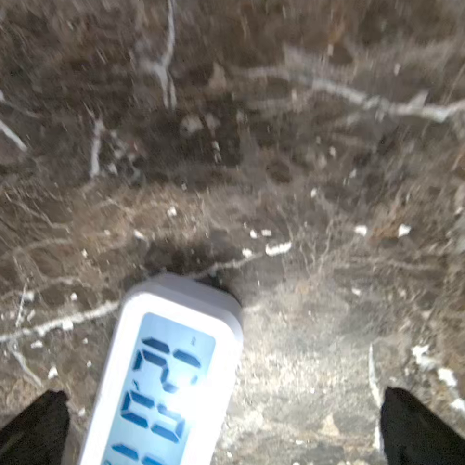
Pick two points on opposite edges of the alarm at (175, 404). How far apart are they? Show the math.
True span ≈ 7.5 cm
Edges: (100, 384), (223, 418)
Span in the image = √((223 - 100)² + (418 - 384)²) = 128 px
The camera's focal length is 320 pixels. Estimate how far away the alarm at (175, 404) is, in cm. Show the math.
Distance from the camera = focal length × true span / span in the image = 320 × 7.5 / 128 = 18.8 cm
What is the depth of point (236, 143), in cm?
23.0
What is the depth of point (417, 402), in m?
0.084
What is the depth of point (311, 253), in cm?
22.9
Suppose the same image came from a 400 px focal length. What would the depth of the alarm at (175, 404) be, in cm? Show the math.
Distance from the camera = focal length × true span / span in the image = 400 × 7.5 / 128 = 23.4 cm
